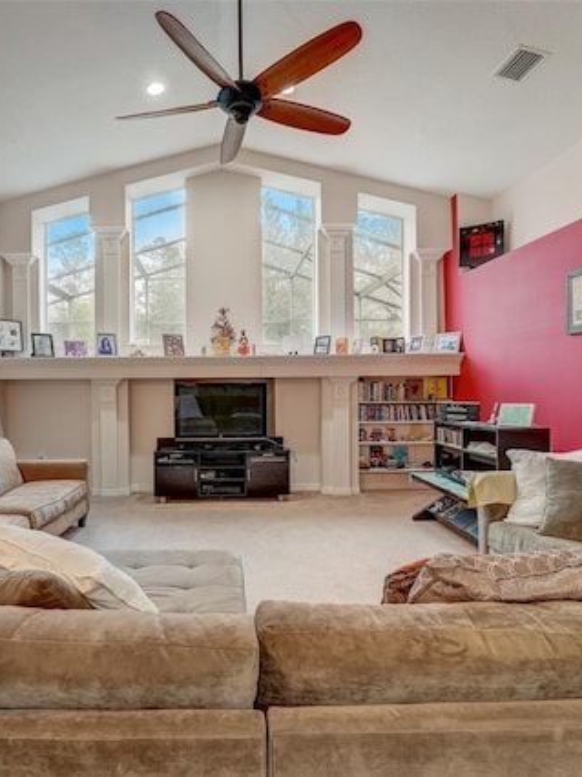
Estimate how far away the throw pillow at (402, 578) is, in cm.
130.8
